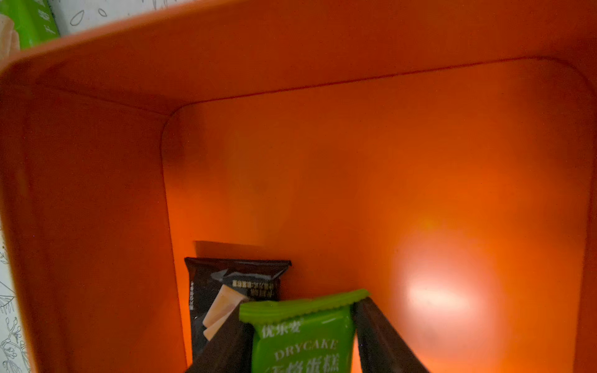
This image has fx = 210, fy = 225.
What's the distance to the spot at pixel (x=367, y=169) from the camera position in cm? -> Estimated at 9.2 cm.
Depth reading at the spot at pixel (x=277, y=202) in cm? -> Estimated at 10.3 cm.
distance from camera to the spot at pixel (x=454, y=224) in cm? -> Close to 8.8 cm.
How far is the spot at pixel (x=526, y=328) from where the picture was taken in cm? -> Looks like 8.7 cm.
What's the depth of the spot at pixel (x=432, y=93) in this frame in cm? -> Somewhere near 8.4 cm.
Say the depth of the spot at pixel (x=216, y=97). I need it in cm. -> I'd estimate 9.8 cm.
What's the distance between the spot at pixel (x=454, y=224) and the spot at pixel (x=432, y=93) in cm? -> About 5.1 cm apart.
For this image, determine the depth of the spot at pixel (x=418, y=153). I need it in cm. -> Depth: 8.7 cm.
